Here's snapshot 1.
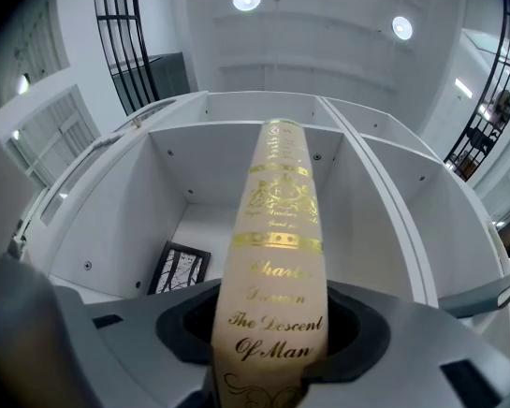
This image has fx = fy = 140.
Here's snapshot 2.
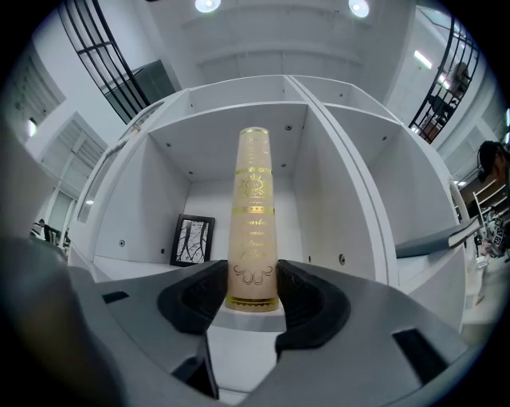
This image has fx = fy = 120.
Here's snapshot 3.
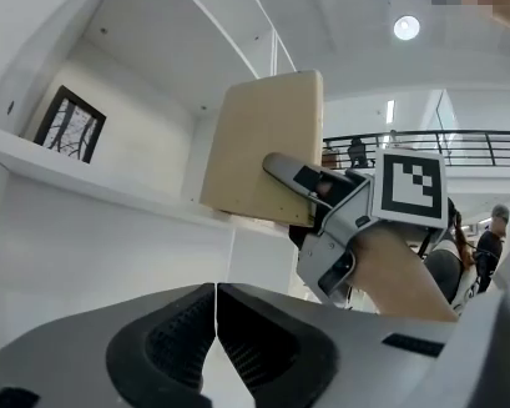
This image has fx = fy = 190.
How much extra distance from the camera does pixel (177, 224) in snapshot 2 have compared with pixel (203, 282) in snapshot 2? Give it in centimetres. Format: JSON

{"value_cm": 26.5}

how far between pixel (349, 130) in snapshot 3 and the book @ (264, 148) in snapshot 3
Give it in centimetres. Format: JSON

{"value_cm": 490.9}

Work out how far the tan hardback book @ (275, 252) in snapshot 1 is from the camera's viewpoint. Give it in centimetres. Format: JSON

{"value_cm": 5.9}

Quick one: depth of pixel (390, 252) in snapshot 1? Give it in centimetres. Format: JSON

{"value_cm": 9.0}

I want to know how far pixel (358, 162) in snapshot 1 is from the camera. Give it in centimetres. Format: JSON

{"value_cm": 16.0}

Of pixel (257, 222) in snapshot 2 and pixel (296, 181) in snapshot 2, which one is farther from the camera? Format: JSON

{"value": "pixel (296, 181) in snapshot 2"}

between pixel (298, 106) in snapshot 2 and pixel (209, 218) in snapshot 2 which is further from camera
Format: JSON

{"value": "pixel (209, 218) in snapshot 2"}

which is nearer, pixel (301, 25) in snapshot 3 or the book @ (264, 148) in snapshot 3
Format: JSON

{"value": "book @ (264, 148) in snapshot 3"}

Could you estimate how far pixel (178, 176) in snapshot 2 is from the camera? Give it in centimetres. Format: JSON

{"value_cm": 37.0}

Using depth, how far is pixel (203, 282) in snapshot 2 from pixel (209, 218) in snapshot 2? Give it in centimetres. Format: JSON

{"value_cm": 31.0}

